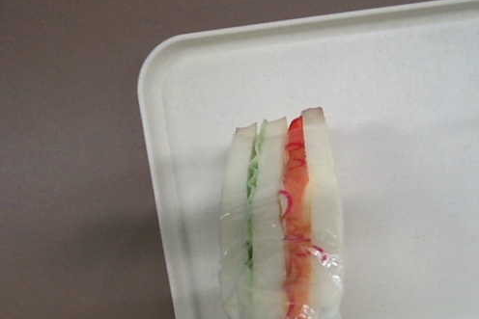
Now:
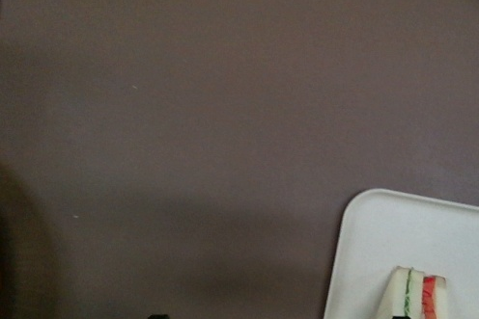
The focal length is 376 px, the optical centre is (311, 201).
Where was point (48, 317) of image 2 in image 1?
out of view
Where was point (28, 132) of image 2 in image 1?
out of view
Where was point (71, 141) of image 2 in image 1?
out of view
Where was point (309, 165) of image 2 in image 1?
[67, 36]
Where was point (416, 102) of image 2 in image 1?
out of view
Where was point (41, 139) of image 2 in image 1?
out of view
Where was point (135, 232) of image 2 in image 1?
out of view
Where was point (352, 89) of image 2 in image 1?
out of view
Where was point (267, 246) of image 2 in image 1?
[53, 175]
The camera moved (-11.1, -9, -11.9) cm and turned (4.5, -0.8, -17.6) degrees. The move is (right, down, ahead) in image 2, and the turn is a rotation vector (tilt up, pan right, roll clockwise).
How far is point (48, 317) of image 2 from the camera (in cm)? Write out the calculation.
Match in image 1: out of view, so can't triangulate
Depth ≈ 37.0 cm
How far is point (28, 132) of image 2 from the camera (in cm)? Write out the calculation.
Match in image 1: out of view, so can't triangulate
Depth ≈ 36.8 cm
